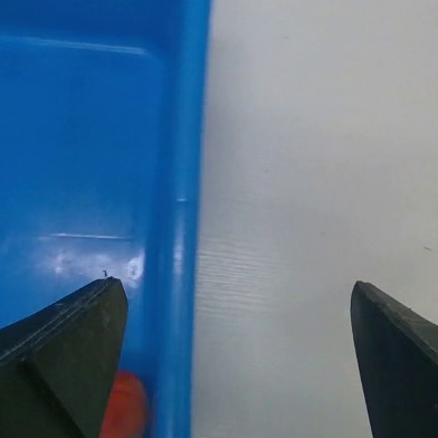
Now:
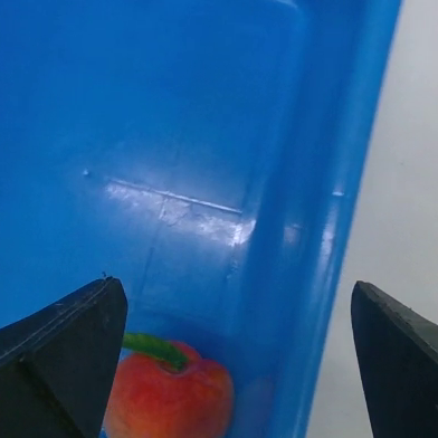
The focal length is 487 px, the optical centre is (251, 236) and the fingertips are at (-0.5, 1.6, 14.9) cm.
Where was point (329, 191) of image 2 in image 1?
[175, 199]
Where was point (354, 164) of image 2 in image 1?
[191, 171]
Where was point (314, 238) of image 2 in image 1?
[170, 242]
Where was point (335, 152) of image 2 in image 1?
[175, 164]
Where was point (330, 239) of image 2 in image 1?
[181, 244]
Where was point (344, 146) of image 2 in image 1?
[181, 158]
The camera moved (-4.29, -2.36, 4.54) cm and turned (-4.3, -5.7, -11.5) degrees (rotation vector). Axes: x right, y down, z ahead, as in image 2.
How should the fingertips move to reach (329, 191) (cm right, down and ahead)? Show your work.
In image 1: (175, 199)
Lens distortion: small
With the camera's turn undone = (175, 199) rotated by (4.3, 5.7, 11.5) degrees = (236, 153)
Parallax in x = 236 - 329 = -93 px
Pixels from centre = 236 - 251 = -15 px
Depth = (focal length × move right - pixels from centre × move ahead) / parallax = (487 × (-4.29) - (-15) × 4.54) / (-93) = (-2089.23 - (-68.1)) / (-93) = -2021.13 / (-93) = 21.7 cm
Right of the camera = (x - centre x) × depth / focal length = (329 - 251) × 21.7 / 487 = 3.5 cm
Down from the camera = (y - centre y) × depth / focal length = (191 - 236) × 21.7 / 487 = -2.0 cm
From the fingertips = (right, down, depth) - fingertips = (3.5, -2.0, 21.7) - (-0.5, 1.6, 14.9) = (4.0, -3.6, 6.8) cm
If I closed now, would that point be between the fingertips? no
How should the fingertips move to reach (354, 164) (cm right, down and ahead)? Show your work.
In image 1: (191, 171)
Lens distortion: small
With the camera's turn undone = (191, 171) rotated by (4.3, 5.7, 11.5) degrees = (257, 128)
Parallax in x = 257 - 354 = -97 px
Pixels from centre = 257 - 251 = 6 px
Depth = (focal length × move right - pixels from centre × move ahead) / parallax = (487 × (-4.29) - 6 × 4.54) / (-97) = (-2089.23 - 27.24) / (-97) = -2116.47 / (-97) = 21.8 cm
Right of the camera = (x - centre x) × depth / focal length = (354 - 251) × 21.8 / 487 = 4.6 cm
Down from the camera = (y - centre y) × depth / focal length = (164 - 236) × 21.8 / 487 = -3.2 cm
From the fingertips = (right, down, depth) - fingertips = (4.6, -3.2, 21.8) - (-0.5, 1.6, 14.9) = (5.1, -4.8, 6.9) cm
If I closed now, would that point be between the fingertips? no
